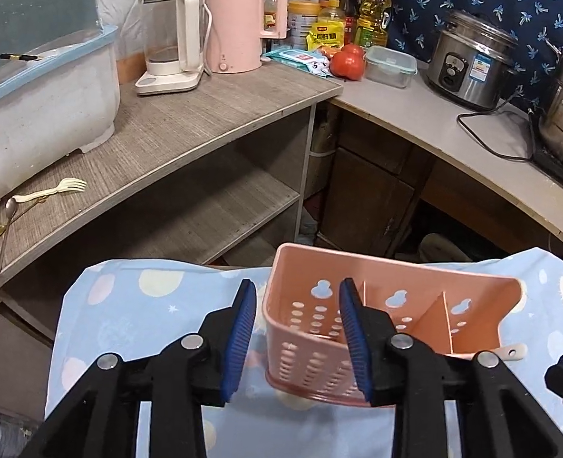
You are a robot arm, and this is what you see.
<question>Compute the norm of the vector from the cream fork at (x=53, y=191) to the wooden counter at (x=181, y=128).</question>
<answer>Straight line: 23.2 cm.</answer>
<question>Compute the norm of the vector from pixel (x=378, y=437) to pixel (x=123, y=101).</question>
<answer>Straight line: 69.0 cm.</answer>
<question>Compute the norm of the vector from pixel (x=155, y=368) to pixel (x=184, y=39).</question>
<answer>Straight line: 58.1 cm.</answer>
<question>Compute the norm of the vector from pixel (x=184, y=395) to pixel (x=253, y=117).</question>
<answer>Straight line: 47.0 cm.</answer>
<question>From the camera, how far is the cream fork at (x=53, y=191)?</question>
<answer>It's about 32.4 cm away.</answer>
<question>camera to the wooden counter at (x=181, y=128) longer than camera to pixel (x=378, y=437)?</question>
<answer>yes</answer>
